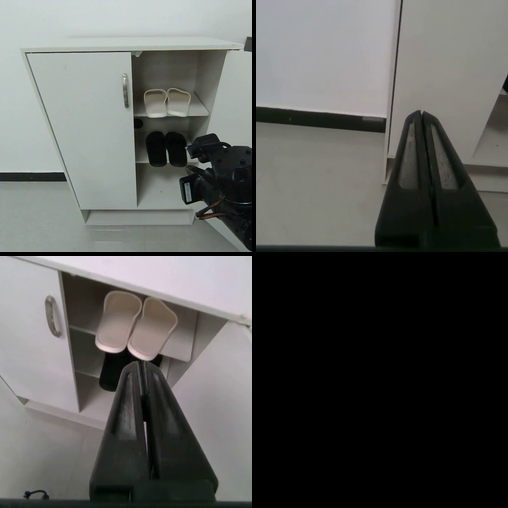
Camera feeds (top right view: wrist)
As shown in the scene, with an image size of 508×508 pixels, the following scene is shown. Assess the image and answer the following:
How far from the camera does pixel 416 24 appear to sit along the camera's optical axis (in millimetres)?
346

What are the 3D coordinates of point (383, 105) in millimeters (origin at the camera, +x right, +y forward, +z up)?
(5, 726, 63)

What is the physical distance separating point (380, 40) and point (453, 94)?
27.9 cm

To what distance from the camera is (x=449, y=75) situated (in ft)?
1.317

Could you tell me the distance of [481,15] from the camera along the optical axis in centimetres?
33.6

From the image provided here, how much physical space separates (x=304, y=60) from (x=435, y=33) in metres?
0.422

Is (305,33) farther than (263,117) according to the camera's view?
No

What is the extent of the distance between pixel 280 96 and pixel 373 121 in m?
0.296

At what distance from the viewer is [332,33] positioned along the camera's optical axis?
60.2 cm

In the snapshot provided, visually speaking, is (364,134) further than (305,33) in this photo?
Yes

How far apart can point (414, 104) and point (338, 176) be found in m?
0.329

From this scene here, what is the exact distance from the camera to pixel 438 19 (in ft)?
1.119

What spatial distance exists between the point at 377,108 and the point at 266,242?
446 millimetres

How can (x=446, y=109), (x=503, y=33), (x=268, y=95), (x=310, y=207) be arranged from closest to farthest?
1. (x=503, y=33)
2. (x=446, y=109)
3. (x=310, y=207)
4. (x=268, y=95)

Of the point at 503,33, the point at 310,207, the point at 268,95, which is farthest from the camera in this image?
the point at 268,95

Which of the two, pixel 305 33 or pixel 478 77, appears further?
pixel 305 33

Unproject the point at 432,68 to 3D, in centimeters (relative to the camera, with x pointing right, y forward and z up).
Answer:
(8.7, 39.2, 10.0)

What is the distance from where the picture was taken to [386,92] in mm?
696

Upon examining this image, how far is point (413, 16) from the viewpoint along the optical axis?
339 millimetres

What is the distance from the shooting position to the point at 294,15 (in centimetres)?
58.3

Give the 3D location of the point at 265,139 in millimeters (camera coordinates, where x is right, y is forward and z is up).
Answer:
(-358, 740, -42)

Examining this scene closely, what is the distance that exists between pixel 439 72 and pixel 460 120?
12.3 cm

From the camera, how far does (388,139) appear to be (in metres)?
0.501
